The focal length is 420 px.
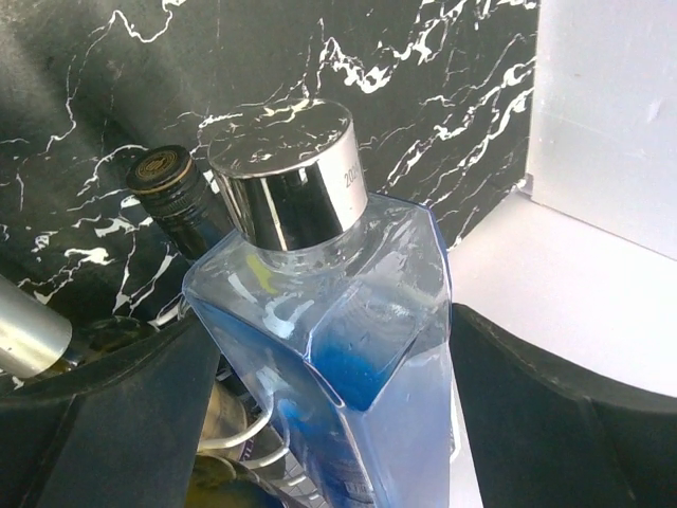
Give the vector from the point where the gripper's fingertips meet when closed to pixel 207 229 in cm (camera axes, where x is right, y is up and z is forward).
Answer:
(-5.8, 3.3, 3.9)

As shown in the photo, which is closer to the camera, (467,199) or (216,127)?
(216,127)

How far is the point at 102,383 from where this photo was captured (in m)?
0.077

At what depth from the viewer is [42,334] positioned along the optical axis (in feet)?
0.540

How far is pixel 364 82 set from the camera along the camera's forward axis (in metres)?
0.287

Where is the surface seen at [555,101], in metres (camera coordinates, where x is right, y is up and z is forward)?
(0.234, 0.170, 0.444)

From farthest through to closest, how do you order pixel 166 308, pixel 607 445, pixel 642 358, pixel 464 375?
pixel 642 358 > pixel 166 308 > pixel 464 375 > pixel 607 445

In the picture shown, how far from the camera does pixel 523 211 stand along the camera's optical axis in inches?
21.92

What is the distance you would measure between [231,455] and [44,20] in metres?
0.198

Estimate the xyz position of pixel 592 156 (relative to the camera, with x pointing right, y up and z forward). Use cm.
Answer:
(28.1, 11.3, 45.5)

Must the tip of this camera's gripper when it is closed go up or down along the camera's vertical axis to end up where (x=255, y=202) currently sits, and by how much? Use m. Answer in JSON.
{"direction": "up", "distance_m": 0.032}

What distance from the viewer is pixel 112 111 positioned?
197 millimetres

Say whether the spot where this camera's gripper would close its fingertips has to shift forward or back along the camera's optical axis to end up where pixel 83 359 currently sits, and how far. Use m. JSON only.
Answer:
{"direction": "forward", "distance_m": 0.032}

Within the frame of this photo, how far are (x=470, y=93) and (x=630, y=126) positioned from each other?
17.4cm

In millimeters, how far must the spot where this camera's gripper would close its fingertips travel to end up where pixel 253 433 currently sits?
86

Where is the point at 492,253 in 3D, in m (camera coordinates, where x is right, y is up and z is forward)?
(0.193, 0.006, 0.522)

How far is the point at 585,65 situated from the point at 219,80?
0.361 metres

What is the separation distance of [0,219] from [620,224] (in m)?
0.571

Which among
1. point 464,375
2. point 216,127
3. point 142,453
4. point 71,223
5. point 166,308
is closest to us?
point 142,453

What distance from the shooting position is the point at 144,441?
8.8cm

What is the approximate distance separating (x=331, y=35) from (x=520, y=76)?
0.820 feet

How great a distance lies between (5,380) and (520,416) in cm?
25.9

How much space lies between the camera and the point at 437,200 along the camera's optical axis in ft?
1.378

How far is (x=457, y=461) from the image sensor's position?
0.375m

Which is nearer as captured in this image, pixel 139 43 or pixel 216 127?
pixel 139 43

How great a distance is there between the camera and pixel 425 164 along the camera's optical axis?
37.8cm

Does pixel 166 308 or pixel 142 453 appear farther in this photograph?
pixel 166 308
